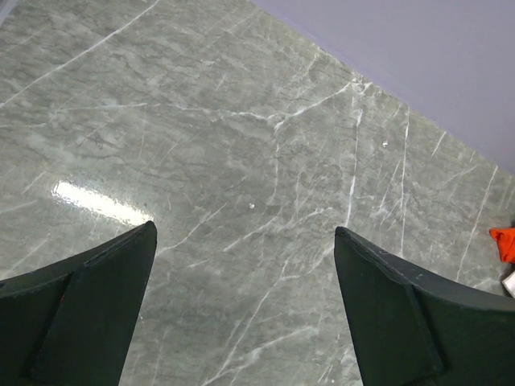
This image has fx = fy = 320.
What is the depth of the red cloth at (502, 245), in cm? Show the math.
Actual size ≈ 5.9 cm
Opposite edges: (502, 229), (502, 260)
Apparent size = 260 - 229 = 31 px
Depth = focal length × actual size / apparent size = 320 × 5.9 / 31 = 60.9 cm
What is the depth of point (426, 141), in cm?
54.2
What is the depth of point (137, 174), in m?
0.353
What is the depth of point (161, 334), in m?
0.341
